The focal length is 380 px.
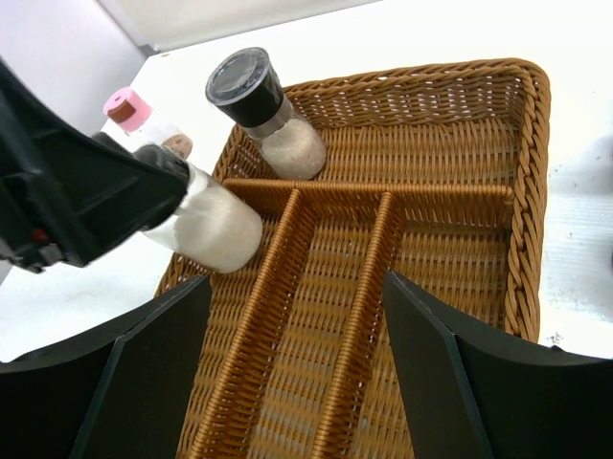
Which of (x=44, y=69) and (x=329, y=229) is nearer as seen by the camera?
(x=329, y=229)

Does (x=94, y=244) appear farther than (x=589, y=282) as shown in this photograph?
No

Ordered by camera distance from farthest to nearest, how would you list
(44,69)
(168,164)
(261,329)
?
(44,69) → (261,329) → (168,164)

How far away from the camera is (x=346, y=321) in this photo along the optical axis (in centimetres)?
30.8

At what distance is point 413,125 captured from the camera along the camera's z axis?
1.226ft

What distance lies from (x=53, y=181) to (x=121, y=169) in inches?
1.68

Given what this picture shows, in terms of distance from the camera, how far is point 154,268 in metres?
0.448

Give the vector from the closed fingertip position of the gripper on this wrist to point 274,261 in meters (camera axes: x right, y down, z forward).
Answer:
(-0.022, 0.004, 0.158)

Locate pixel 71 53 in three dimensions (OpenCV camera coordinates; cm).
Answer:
(-44.6, -33.9, 70.1)

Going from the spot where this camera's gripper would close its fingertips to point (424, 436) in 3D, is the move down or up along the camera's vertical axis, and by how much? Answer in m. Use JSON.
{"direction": "down", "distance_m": 0.035}

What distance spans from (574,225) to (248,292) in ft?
0.906

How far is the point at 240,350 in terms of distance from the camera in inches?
11.04

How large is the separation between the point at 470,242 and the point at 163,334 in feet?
0.848

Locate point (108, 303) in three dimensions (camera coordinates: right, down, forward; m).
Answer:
(-0.241, 0.086, 0.452)

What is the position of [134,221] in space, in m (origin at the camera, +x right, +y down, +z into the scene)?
(-0.101, -0.007, 0.218)

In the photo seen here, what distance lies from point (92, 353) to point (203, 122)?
53.0cm

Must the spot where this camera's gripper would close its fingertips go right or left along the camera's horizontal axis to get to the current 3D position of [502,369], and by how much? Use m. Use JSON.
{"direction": "right", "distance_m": 0.035}

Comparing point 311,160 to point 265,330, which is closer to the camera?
point 265,330

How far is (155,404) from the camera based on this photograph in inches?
3.74

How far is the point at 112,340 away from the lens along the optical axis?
0.082 m

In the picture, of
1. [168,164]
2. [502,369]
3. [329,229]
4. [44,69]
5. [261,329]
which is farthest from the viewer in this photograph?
[44,69]

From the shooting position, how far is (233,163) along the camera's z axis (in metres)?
0.393

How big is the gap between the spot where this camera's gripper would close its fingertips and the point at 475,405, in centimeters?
9.0

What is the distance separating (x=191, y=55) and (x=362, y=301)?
62.0cm

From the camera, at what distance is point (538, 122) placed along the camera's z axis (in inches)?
10.24

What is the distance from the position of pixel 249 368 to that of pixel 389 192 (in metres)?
0.173

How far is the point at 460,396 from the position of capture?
2.94 inches
